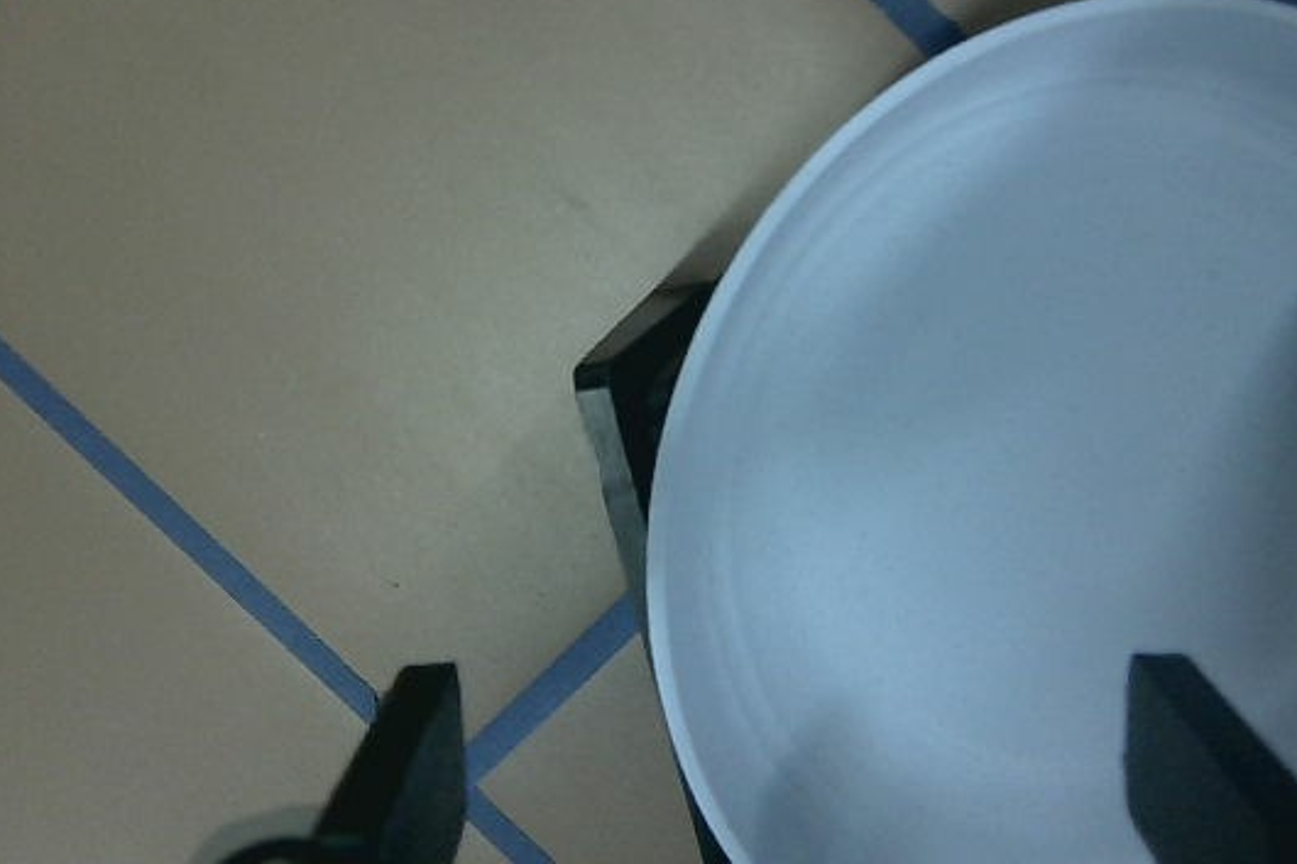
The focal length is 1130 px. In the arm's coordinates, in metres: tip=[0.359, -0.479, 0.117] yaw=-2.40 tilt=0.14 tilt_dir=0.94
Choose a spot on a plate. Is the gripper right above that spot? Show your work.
Plate: at (1080, 373)
Going straight down, the gripper lands at: (812, 501)
Offset right in the image ~ 0.058 m
Offset up in the image ~ 0.023 m
Image right, in the arm's axes = (cos(yaw), sin(yaw)) = (cos(-2.40), sin(-2.40)) = (-0.737, -0.675)
Image up, in the arm's axes = (-sin(yaw), cos(yaw)) = (0.675, -0.737)
Move = offset right * image right + offset up * image up = 0.058 * (-0.737, -0.675) + 0.023 * (0.675, -0.737) = (-0.027, -0.056) m
Target = tip + move = (0.359, -0.479) + (-0.027, -0.056) = (0.332, -0.535) m
Distance to move = sqrt((-0.027)**2 + (-0.056)**2) = 0.062 m
Lined up (within 0.02 m)? 0.062 >= 0.02, so no
